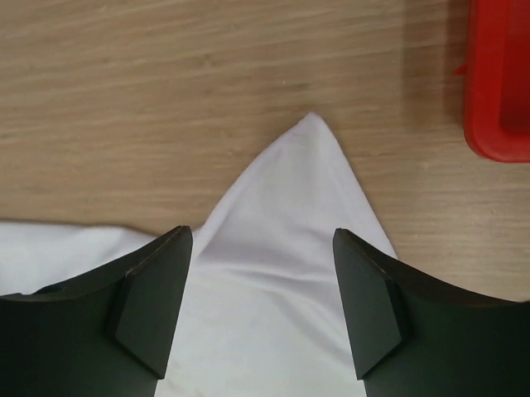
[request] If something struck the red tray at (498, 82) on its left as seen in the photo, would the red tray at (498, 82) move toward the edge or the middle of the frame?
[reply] The edge
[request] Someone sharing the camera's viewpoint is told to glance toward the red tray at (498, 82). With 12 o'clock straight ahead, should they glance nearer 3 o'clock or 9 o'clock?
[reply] 3 o'clock
